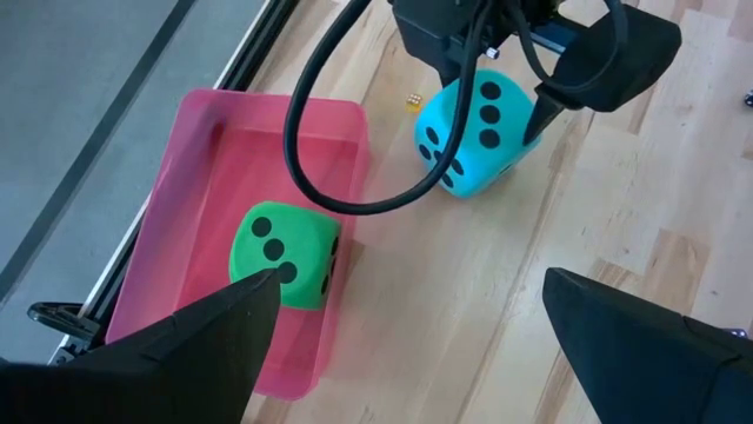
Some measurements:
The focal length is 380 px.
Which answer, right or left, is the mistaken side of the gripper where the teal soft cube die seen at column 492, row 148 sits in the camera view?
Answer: left
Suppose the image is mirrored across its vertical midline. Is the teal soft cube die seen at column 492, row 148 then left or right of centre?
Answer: left
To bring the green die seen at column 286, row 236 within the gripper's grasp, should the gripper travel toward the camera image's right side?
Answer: no
